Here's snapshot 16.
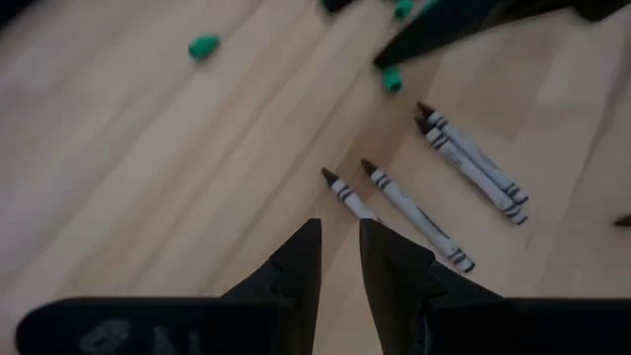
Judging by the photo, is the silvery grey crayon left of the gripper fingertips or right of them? right
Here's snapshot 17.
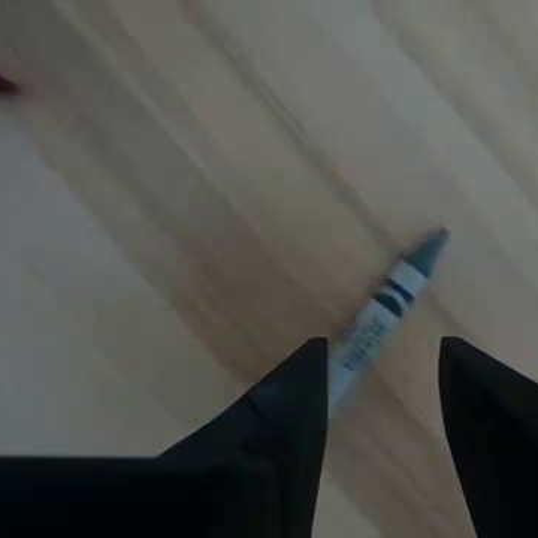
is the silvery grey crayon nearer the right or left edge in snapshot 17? right
